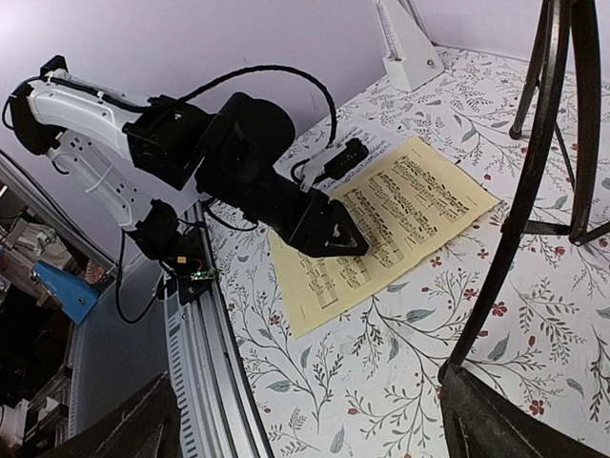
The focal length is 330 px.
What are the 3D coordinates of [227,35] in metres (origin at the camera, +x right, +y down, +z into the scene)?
(-0.171, -0.414, 0.605)

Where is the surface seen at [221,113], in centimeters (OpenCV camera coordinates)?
(-7.2, -9.7, 25.9)

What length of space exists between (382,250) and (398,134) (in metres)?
0.243

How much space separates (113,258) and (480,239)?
32.17 inches

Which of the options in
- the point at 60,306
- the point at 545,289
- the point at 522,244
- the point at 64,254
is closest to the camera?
the point at 545,289

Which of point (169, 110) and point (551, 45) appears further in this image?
point (169, 110)

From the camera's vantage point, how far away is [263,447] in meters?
0.301

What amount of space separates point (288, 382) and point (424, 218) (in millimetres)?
257

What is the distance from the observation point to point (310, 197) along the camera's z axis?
0.341 meters

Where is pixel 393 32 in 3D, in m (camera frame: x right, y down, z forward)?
(0.168, -0.376, 0.537)

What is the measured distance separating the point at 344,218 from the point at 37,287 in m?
1.370

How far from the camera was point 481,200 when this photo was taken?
361 millimetres

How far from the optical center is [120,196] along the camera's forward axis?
1.479 feet

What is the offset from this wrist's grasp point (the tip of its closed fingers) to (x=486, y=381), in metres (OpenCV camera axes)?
(0.159, 0.084, 0.144)

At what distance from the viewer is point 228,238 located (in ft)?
1.964

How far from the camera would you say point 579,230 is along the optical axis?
0.233 meters

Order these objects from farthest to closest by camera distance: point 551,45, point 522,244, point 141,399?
point 522,244 → point 551,45 → point 141,399

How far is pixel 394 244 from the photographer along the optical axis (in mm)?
393

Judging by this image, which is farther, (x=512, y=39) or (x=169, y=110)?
(x=512, y=39)

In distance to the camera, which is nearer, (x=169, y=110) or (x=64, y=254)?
(x=169, y=110)

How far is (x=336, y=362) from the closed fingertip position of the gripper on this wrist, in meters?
0.257

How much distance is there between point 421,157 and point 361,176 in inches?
3.98

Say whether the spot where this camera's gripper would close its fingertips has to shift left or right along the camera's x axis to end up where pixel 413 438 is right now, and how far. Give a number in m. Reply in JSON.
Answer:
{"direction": "right", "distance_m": 0.094}

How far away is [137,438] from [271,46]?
748 mm

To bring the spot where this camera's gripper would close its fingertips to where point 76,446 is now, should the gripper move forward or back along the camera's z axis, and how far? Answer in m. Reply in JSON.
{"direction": "back", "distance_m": 0.044}

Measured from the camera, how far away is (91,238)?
695 mm

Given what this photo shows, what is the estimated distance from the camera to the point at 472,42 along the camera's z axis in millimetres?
601
